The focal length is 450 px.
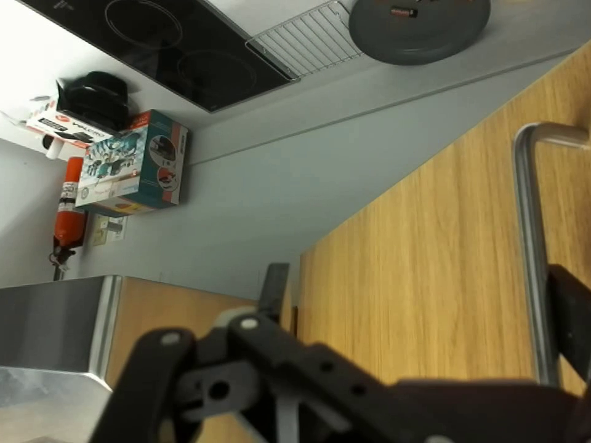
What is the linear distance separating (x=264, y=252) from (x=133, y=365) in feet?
3.29

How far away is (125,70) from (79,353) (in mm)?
896

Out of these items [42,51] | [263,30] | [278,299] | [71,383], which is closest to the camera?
[278,299]

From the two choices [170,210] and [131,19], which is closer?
[131,19]

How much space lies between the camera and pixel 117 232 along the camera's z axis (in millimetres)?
1473

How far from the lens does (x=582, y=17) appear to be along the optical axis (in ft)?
2.54

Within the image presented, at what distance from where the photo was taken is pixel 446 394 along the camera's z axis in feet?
0.30

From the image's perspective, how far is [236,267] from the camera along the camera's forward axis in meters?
1.15

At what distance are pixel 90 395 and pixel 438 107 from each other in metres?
0.80

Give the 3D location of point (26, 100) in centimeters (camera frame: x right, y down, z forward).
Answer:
(-72.1, -32.6, 126.1)

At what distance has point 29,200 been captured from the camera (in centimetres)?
152.6

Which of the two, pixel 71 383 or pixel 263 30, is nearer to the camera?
pixel 71 383

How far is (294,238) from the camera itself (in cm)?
105.8

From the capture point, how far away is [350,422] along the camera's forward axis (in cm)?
7.8

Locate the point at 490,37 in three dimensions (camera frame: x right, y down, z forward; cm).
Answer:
(38.5, -36.2, 87.0)

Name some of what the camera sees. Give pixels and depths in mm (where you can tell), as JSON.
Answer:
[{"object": "teal-and-white cardboard box", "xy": [132, 169], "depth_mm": 1217}, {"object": "red fire extinguisher", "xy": [70, 206]}, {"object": "wire rack", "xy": [313, 39]}, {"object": "black glass cooktop", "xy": [196, 56]}]

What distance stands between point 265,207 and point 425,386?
1.05 meters

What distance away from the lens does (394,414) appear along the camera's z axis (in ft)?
0.25
